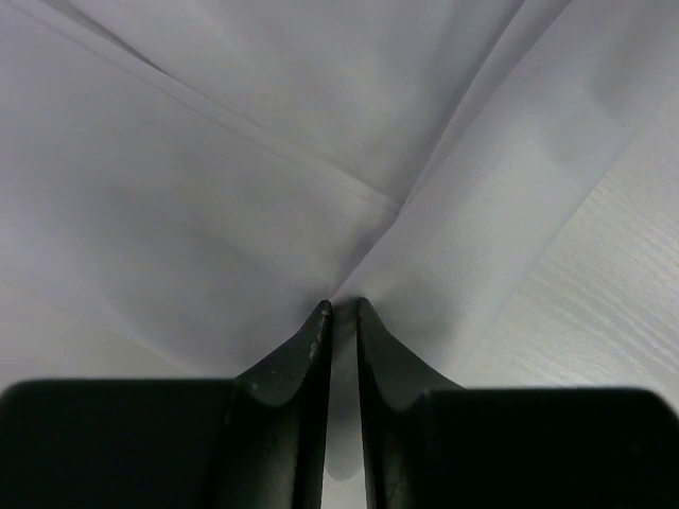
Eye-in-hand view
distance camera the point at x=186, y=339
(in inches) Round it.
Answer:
6 in.
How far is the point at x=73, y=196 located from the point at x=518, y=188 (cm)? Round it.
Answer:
15 cm.
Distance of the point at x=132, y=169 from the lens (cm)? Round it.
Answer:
14 cm.
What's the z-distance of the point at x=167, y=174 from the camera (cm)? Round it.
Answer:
14 cm.
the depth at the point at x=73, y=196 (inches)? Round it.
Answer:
5 in.
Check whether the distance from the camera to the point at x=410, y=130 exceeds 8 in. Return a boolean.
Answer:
False
